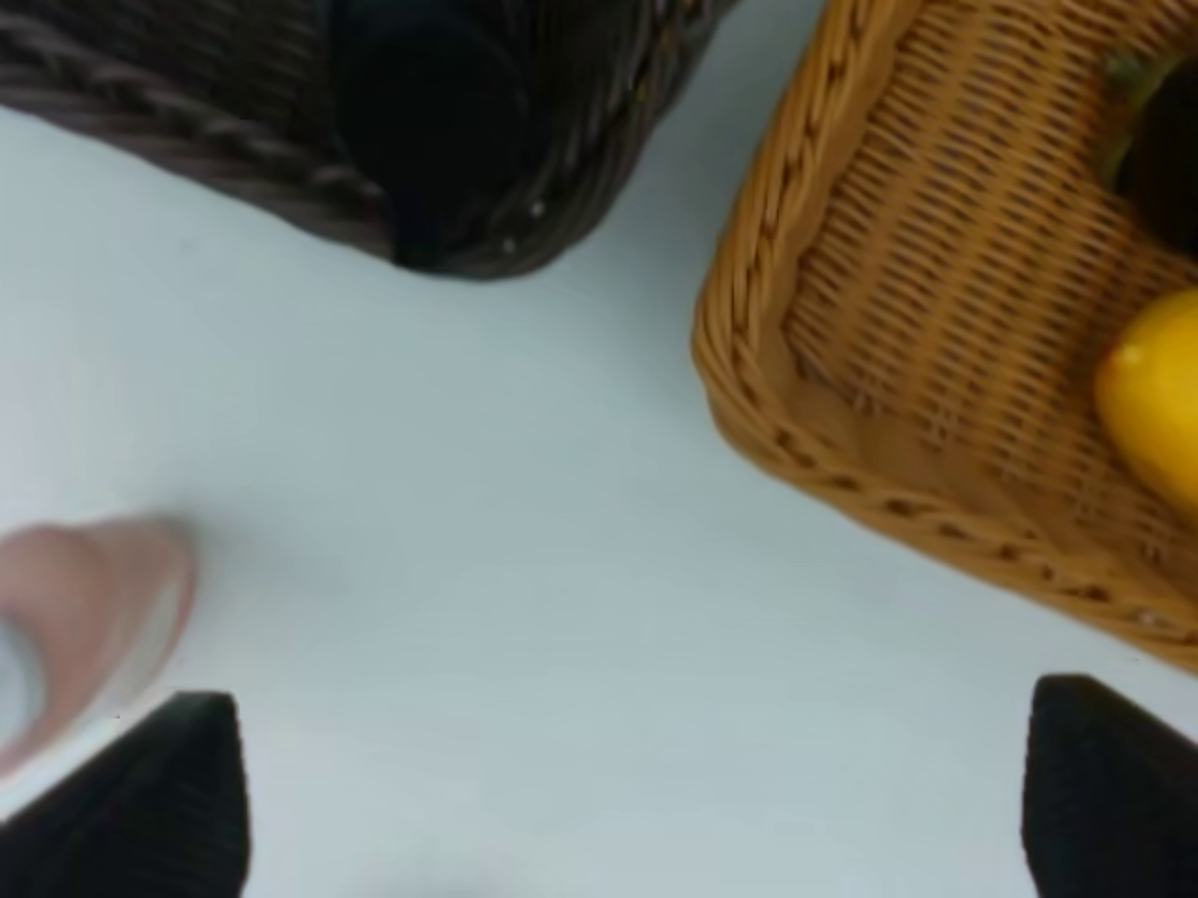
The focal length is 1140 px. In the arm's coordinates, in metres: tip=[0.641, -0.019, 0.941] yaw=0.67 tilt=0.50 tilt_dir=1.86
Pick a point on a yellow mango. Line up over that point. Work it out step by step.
Yellow mango: at (1152, 393)
Where the gripper would land: (440, 606)
Error right in the picture ≈ 0.169 m
Error up in the picture ≈ 0.056 m
Picture right, in the arm's axes = (cos(yaw), sin(yaw)) = (cos(0.67), sin(0.67)) = (0.784, 0.621)
Picture up, in the arm's axes = (-sin(yaw), cos(yaw)) = (-0.621, 0.784)
Move = error right * picture right + error up * picture up = 0.169 * (0.784, 0.621) + 0.056 * (-0.621, 0.784) = (0.098, 0.149) m
Goal = tip + move = (0.641, -0.019) + (0.098, 0.149) = (0.739, 0.130) m
Length of the move = sqrt(0.098^2 + 0.149^2) = 0.178 m
Already lined up (within 0.02 m)? 0.178 >= 0.02, so no
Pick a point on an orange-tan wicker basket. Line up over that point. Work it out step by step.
Orange-tan wicker basket: at (899, 281)
Where the gripper would land: (440, 606)
Error right in the picture ≈ 0.125 m
Error up in the picture ≈ 0.092 m
Picture right, in the arm's axes = (cos(yaw), sin(yaw)) = (cos(0.67), sin(0.67)) = (0.784, 0.621)
Picture up, in the arm's axes = (-sin(yaw), cos(yaw)) = (-0.621, 0.784)
Move = error right * picture right + error up * picture up = 0.125 * (0.784, 0.621) + 0.092 * (-0.621, 0.784) = (0.041, 0.150) m
Goal = tip + move = (0.641, -0.019) + (0.041, 0.150) = (0.682, 0.131) m
Length of the move = sqrt(0.041^2 + 0.150^2) = 0.156 m
Already lined up (within 0.02 m)? 0.156 >= 0.02, so no
